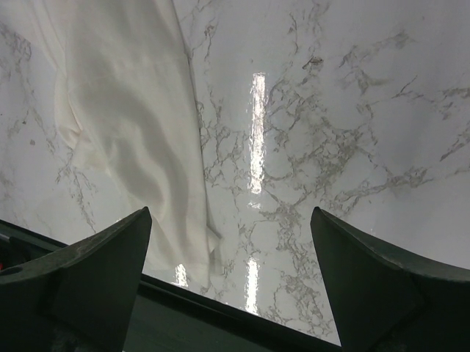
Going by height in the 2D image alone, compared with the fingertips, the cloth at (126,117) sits higher.
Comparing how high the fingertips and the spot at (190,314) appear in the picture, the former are higher.
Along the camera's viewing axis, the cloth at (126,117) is 26.4 centimeters out.
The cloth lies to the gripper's left.
